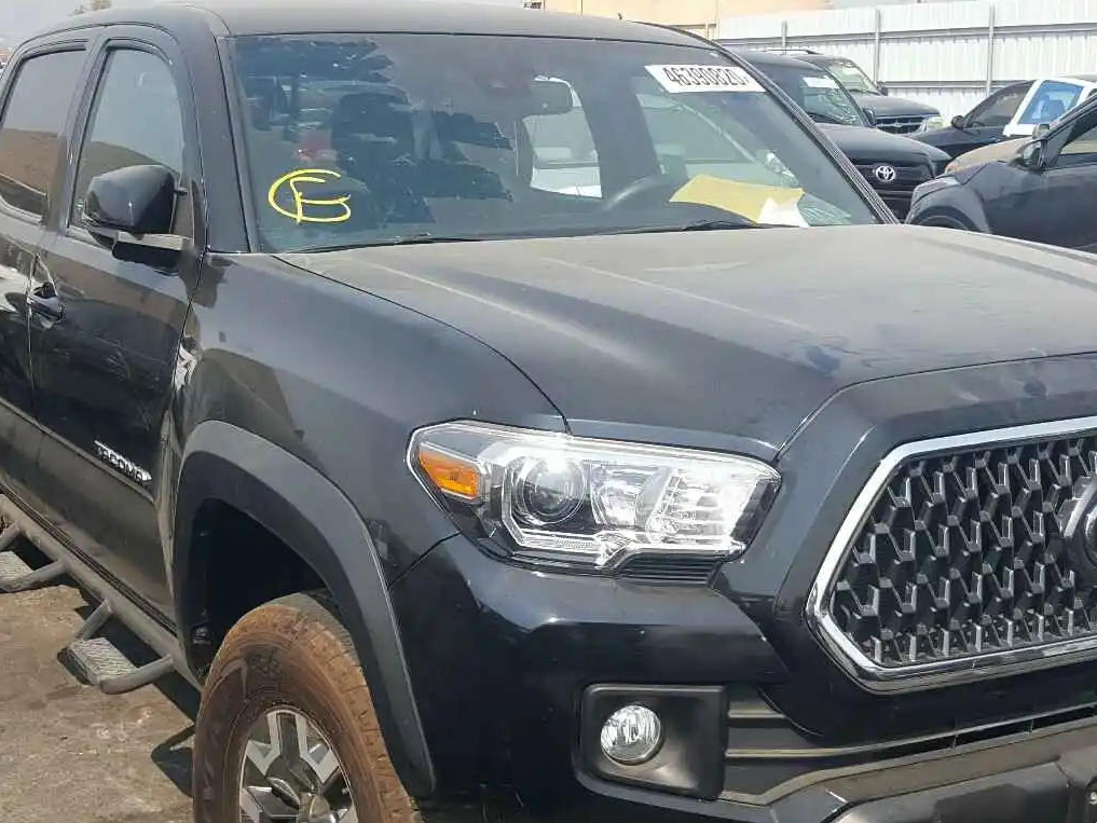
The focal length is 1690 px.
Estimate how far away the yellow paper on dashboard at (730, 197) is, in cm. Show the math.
Edge pixels: (670, 199), (805, 219)
Real size ≈ 33.5 cm
Size in the image = √((805 - 670)² + (219 - 199)²) = 136 px
Distance from the camera = focal length × real size / size in the image = 1690 × 33.5 / 136 = 416.3 cm
